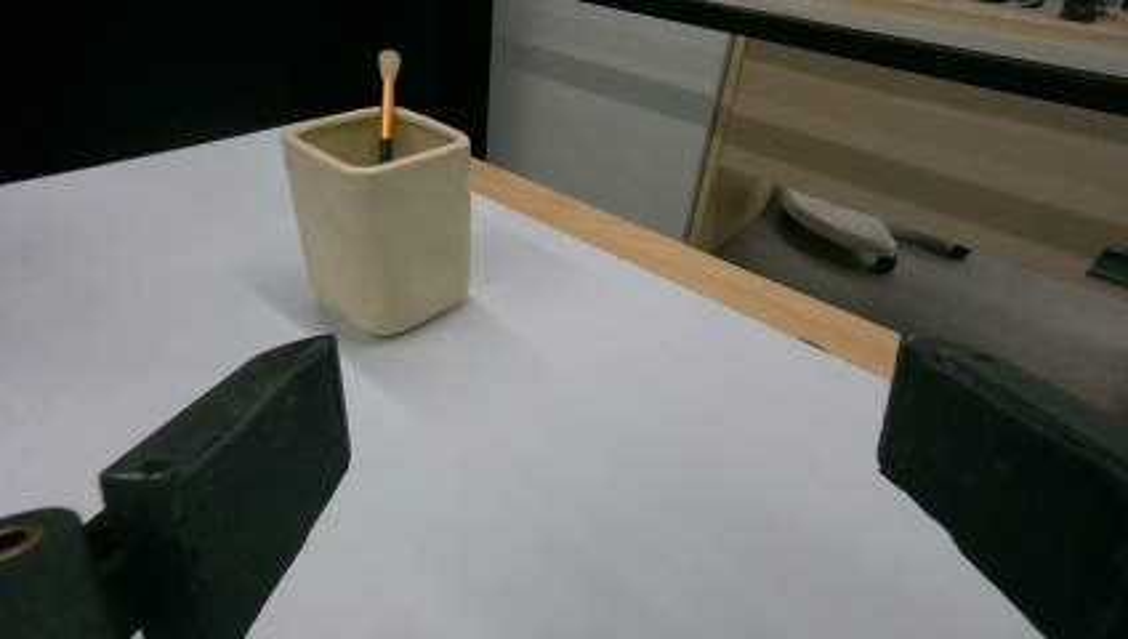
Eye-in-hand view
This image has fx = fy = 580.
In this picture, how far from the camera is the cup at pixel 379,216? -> 28.8 centimeters or so.
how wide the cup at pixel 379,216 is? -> The cup at pixel 379,216: about 9.5 centimeters.
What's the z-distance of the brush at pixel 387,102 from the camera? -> Depth: 33.4 centimeters.
